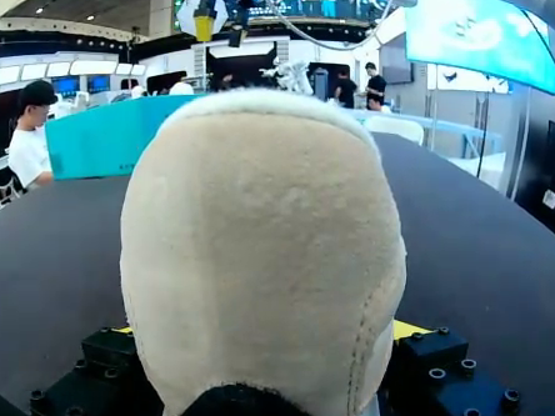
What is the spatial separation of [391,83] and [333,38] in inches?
77.73

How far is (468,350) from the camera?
0.359 feet

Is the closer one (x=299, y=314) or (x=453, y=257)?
(x=299, y=314)

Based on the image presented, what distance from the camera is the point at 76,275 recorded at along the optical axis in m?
0.171

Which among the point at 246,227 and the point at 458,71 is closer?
the point at 246,227

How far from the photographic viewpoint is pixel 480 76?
2.484 m

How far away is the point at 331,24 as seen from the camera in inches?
218.87

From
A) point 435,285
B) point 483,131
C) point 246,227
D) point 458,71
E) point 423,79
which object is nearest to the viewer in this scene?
point 246,227

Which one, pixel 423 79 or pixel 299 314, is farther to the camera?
pixel 423 79

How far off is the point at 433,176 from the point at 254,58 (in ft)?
20.547

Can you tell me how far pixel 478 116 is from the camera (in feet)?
8.984

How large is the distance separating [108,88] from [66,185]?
25.165 ft

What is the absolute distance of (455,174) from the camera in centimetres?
45.2

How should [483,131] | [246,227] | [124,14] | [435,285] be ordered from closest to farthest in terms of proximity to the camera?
[246,227]
[435,285]
[483,131]
[124,14]

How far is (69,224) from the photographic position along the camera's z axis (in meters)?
0.256

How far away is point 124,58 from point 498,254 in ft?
29.124

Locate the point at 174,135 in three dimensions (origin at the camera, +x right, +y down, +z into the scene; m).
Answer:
(-0.021, -0.015, 0.049)

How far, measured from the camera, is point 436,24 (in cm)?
109.5

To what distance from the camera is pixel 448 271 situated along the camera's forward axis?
18.0 centimetres

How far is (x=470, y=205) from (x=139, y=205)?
399 mm

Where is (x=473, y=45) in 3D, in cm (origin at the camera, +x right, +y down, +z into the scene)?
(115.3, -97.6, 101.4)

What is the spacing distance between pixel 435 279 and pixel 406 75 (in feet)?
19.750

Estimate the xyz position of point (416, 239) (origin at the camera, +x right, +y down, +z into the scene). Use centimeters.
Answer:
(13.4, 2.9, 22.8)
